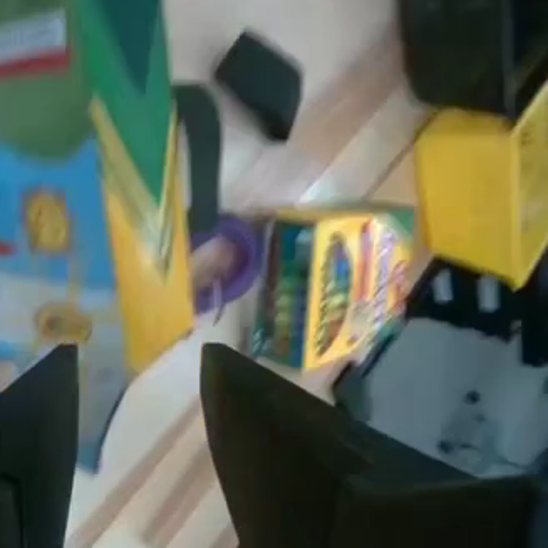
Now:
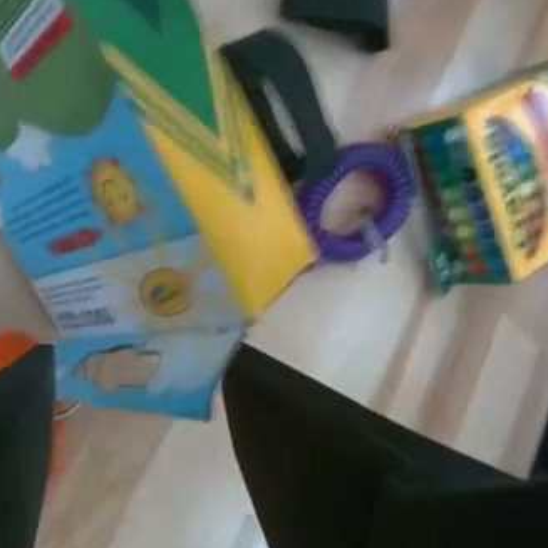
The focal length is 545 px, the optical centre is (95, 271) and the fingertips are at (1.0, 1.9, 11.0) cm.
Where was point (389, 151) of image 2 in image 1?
[254, 230]
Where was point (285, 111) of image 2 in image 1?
[187, 163]
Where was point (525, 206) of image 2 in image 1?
[331, 313]
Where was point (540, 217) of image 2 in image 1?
[338, 325]
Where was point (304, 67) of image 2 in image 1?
[218, 134]
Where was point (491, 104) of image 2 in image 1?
[340, 223]
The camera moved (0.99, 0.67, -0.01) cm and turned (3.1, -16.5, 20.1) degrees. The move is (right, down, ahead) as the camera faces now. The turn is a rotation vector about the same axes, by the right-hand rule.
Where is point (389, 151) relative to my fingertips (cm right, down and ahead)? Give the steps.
In image 1: (254, 230)
Lens distortion: small, but the parallax is too slight for a reliable depth
Depth: about 21.4 cm
Right of the camera: about 11.7 cm
Down from the camera: about -4.8 cm
Offset = (right, down, depth) - fingertips = (11.7, -4.8, 21.4) - (1.0, 1.9, 11.0) = (10.7, -6.7, 10.4) cm
Would the fingertips close on that exact spot? no
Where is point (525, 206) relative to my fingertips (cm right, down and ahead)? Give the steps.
In image 1: (331, 313)
Lens distortion: small, but the parallax is too slight for a reliable depth
Depth: about 21.5 cm
Right of the camera: about 17.2 cm
Down from the camera: about -2.6 cm
Offset = (right, down, depth) - fingertips = (17.2, -2.6, 21.5) - (1.0, 1.9, 11.0) = (16.2, -4.5, 10.5) cm
Would the fingertips close on that exact spot? no
